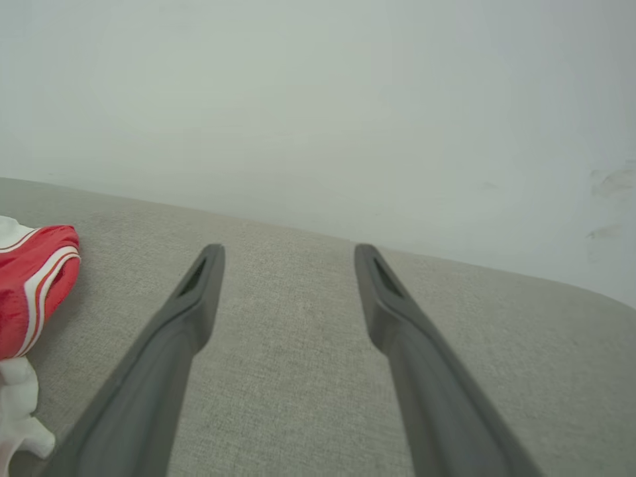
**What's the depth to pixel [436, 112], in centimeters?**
Pixel [436, 112] sits about 52.5 centimeters away.

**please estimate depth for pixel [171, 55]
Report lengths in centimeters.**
I'd say 53.4 centimeters.

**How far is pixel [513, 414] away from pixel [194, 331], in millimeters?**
Around 249 millimeters, point to point.

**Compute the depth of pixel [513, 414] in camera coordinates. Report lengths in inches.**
9.2 inches from the camera.

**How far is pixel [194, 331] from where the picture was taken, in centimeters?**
Pixel [194, 331] sits about 8.0 centimeters away.

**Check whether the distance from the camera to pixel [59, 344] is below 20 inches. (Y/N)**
Y

